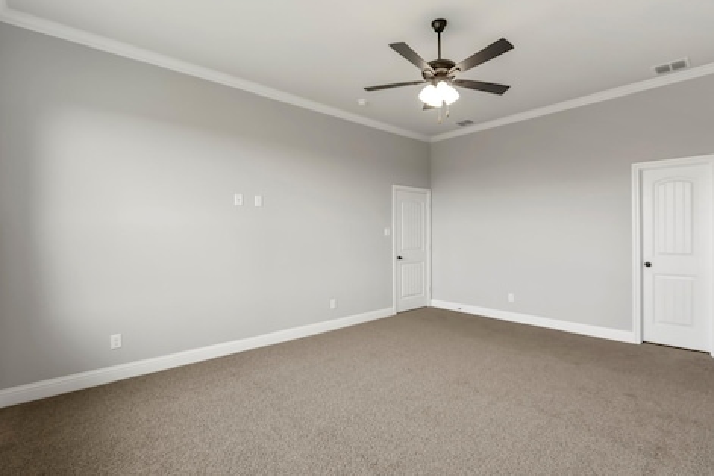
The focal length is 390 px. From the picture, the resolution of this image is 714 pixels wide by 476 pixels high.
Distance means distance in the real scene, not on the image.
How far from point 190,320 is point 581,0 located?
4.25 meters

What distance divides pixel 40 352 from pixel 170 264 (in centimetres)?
112

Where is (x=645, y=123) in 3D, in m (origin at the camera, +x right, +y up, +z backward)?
(3.22, 1.28, -4.11)

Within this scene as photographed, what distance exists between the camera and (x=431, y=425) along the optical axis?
2577 millimetres

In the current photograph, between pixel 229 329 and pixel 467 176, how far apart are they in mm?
4022

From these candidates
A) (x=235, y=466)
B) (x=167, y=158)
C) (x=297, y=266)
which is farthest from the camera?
(x=297, y=266)

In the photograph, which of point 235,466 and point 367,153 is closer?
point 235,466

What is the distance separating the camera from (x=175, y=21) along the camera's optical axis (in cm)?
305

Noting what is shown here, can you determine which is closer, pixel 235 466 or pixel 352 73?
pixel 235 466

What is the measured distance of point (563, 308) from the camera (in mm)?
4838

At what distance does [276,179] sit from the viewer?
177 inches

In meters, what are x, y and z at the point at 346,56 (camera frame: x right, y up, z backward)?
(-0.09, 1.69, -3.56)

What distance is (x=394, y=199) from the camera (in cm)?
584

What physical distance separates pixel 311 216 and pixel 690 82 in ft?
14.3

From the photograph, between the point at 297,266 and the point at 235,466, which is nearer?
the point at 235,466

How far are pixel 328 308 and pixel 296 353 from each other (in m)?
0.99

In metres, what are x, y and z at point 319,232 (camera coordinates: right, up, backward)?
(-0.46, 0.07, -4.91)

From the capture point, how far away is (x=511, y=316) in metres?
5.35

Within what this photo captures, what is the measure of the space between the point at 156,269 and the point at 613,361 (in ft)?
14.6

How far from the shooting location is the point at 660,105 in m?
3.99

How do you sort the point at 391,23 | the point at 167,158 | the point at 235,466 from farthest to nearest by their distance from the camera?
the point at 167,158 → the point at 391,23 → the point at 235,466

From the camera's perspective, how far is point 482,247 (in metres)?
5.70

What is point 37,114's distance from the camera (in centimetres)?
311
